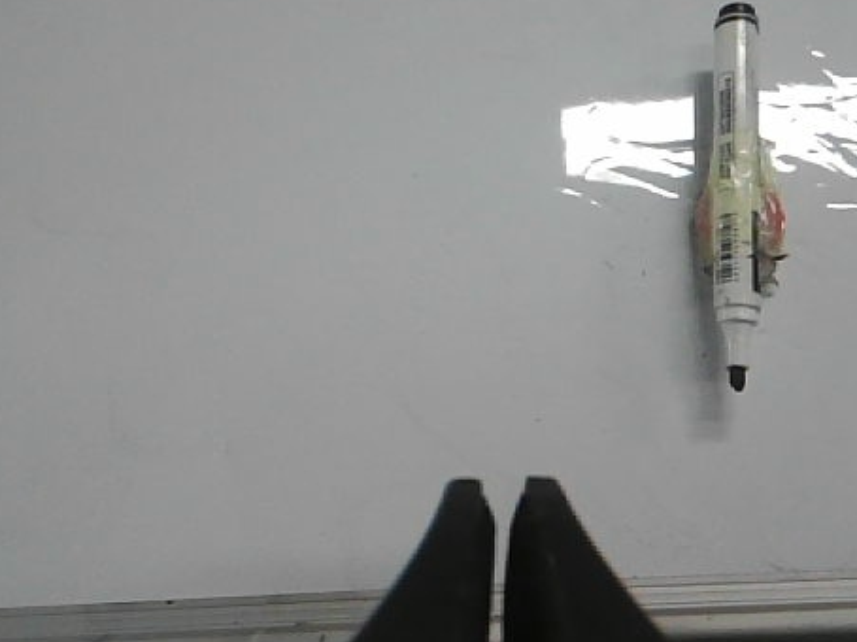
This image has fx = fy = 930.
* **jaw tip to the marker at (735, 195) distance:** 208 mm.
